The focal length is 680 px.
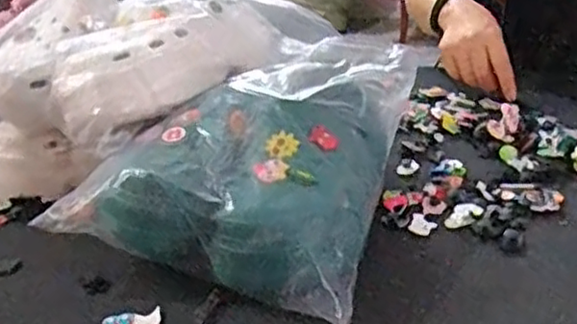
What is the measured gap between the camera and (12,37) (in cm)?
71.0

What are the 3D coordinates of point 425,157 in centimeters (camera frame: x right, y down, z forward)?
(15.0, -0.5, 74.9)

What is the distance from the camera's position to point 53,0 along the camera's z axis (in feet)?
2.351

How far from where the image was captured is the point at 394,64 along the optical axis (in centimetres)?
68.4

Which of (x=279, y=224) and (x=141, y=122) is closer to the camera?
(x=279, y=224)

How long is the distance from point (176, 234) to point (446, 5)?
21.65 inches

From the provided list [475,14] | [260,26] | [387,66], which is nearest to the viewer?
[387,66]

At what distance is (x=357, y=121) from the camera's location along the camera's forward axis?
613 millimetres

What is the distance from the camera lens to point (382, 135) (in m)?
0.664

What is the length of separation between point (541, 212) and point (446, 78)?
0.337m

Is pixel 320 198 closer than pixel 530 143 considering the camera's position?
Yes

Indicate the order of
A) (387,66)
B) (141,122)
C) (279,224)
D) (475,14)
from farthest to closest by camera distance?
1. (475,14)
2. (387,66)
3. (141,122)
4. (279,224)

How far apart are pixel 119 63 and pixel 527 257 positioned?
39.3 centimetres

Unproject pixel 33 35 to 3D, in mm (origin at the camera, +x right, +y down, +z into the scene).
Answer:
(-264, -131, 705)

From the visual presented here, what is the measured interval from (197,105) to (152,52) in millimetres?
63

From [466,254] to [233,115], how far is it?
9.28 inches

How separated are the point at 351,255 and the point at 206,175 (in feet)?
0.433

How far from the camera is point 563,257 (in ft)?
1.878

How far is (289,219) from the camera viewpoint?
51.5cm

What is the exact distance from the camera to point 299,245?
0.506m

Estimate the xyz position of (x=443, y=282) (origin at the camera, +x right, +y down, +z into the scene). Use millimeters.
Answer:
(127, 98, 555)

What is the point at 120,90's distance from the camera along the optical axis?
0.599m

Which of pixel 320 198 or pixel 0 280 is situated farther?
pixel 0 280
